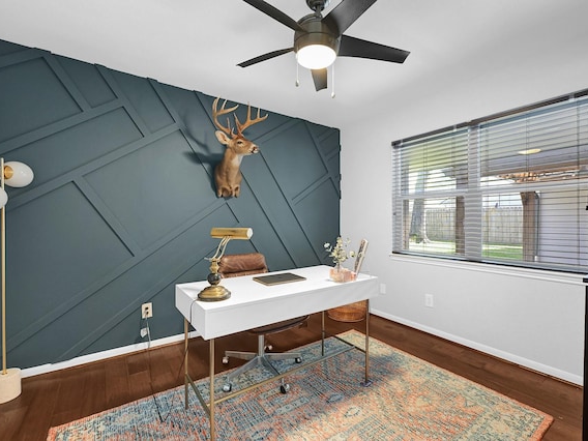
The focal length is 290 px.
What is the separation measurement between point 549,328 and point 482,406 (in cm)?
98

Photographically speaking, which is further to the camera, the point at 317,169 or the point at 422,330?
the point at 317,169

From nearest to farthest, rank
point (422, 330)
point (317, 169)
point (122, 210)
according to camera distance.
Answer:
point (122, 210) → point (422, 330) → point (317, 169)

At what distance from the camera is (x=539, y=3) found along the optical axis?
1818 millimetres

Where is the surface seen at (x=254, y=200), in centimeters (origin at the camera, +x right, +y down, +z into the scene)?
(-48, -24, 342)

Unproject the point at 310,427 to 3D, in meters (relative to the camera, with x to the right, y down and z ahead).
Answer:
(0.09, 1.24, 1.73)

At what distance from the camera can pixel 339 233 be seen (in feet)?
14.2

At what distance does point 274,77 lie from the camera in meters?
2.73

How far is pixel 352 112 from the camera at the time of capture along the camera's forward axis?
12.0 ft

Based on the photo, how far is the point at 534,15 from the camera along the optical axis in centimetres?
191

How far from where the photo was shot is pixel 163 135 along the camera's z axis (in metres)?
2.80

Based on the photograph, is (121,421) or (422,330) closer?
(121,421)

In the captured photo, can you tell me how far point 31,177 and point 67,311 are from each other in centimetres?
110

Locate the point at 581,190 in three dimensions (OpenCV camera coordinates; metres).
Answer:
(2.23, -0.23, 2.30)

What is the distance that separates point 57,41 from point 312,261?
3.38m

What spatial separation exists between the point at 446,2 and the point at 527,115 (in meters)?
1.40

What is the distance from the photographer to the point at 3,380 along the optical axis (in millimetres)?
1875

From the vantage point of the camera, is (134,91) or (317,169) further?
(317,169)

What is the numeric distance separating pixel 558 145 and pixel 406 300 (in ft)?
6.68

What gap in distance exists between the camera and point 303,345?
282 cm

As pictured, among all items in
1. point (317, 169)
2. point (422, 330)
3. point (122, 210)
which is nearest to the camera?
point (122, 210)

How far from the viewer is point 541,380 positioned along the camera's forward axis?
231cm

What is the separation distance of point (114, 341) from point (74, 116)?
197cm
